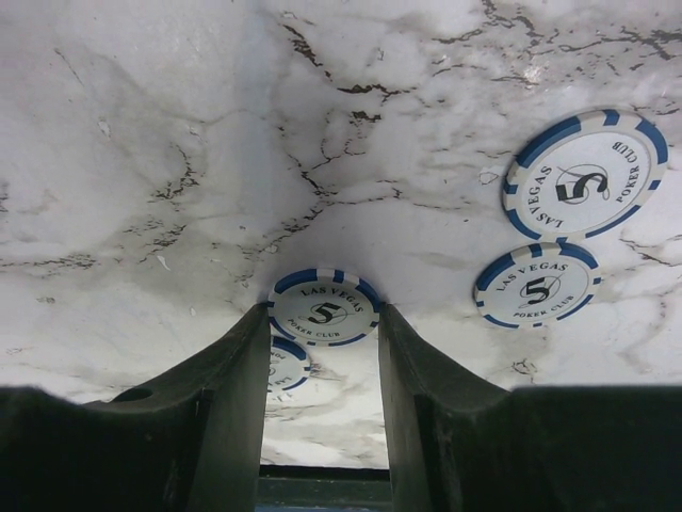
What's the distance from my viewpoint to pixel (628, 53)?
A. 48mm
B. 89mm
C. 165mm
B. 89mm
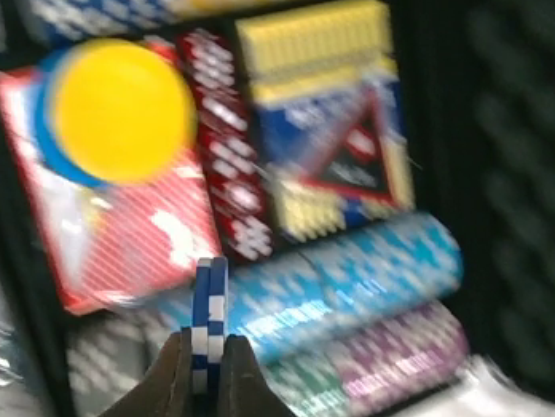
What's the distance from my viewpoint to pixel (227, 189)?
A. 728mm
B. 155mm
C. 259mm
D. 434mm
C. 259mm
